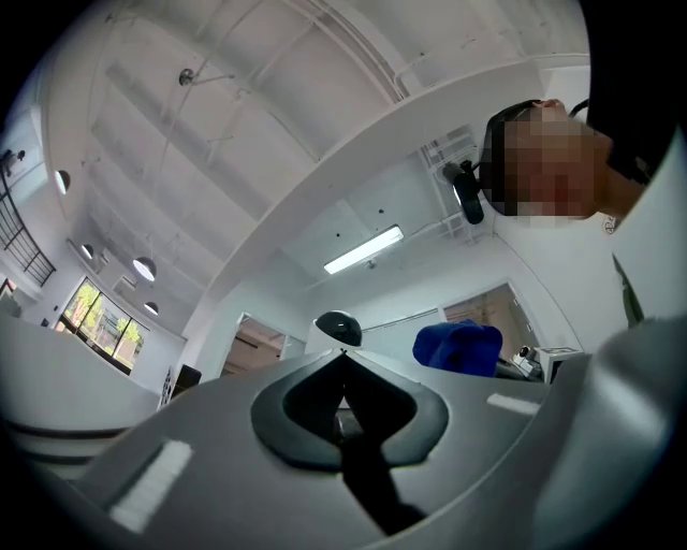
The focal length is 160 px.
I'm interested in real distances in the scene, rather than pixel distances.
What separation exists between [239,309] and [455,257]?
360.6 cm

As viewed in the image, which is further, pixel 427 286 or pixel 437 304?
pixel 427 286

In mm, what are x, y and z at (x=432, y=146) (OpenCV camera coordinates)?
(1014, -1448, 1434)

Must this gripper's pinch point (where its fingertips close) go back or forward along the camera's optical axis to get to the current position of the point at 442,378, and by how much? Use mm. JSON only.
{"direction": "back", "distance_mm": 51}

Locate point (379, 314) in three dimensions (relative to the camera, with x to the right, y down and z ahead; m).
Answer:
(0.590, 0.662, 2.551)

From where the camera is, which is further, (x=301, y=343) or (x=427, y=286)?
(x=301, y=343)

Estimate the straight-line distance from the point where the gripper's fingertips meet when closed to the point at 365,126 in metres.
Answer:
0.951

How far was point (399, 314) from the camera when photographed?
2.330 m

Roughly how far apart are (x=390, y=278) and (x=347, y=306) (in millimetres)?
959

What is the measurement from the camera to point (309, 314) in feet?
11.358

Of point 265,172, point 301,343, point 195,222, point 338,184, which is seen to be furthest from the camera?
point 301,343

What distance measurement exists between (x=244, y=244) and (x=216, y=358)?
6.478ft

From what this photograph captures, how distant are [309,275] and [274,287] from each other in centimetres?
95.9

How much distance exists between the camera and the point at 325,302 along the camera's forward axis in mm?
3475

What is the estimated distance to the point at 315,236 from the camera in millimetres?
2943

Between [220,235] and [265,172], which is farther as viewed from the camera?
[220,235]

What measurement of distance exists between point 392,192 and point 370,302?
6.013ft

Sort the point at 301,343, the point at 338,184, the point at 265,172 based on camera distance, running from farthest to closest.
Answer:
1. the point at 301,343
2. the point at 265,172
3. the point at 338,184

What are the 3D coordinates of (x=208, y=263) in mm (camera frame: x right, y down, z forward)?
(-2659, -193, 2680)

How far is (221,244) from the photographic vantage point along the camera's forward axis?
2.536m

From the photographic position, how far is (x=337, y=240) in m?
2.980

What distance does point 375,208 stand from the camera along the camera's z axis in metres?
2.483

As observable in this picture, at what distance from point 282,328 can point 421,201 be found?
10.741 feet

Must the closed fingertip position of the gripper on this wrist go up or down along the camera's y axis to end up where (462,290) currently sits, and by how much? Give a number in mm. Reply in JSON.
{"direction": "down", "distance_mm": 182}

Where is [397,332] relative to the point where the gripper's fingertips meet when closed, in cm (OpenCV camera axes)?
(78.0, 79.9, 208.8)

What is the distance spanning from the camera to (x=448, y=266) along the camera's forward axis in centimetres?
226.7

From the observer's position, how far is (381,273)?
9.988ft
